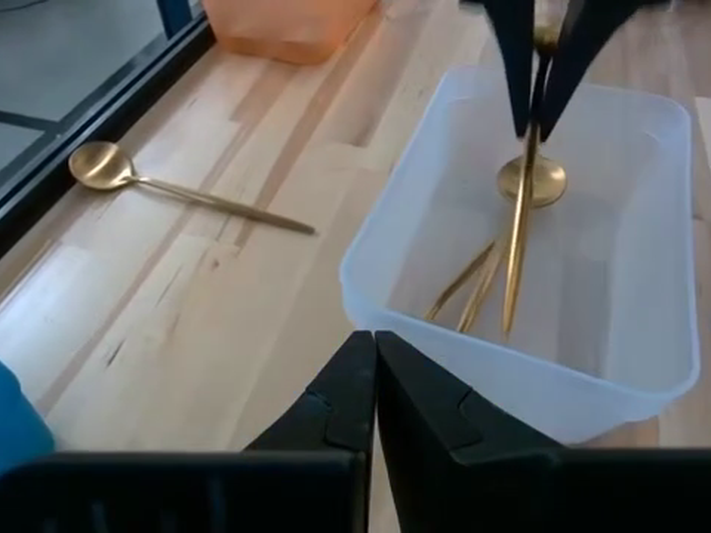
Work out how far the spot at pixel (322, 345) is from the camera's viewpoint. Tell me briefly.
Around 0.240 meters.
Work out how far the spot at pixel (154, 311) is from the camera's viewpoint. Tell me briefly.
Around 0.254 meters.
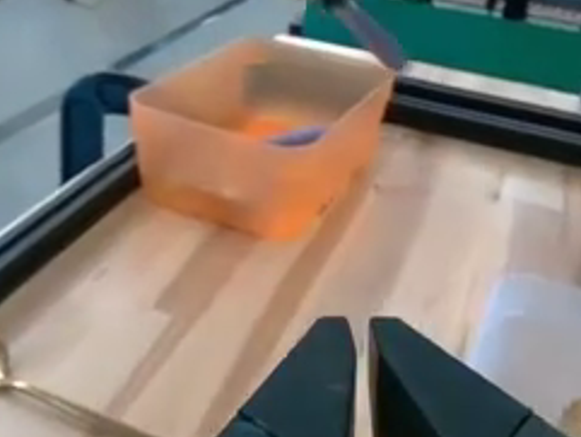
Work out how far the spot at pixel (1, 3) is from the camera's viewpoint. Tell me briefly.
Around 3.891 meters.
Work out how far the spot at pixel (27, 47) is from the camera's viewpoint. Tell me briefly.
Around 3.391 meters.
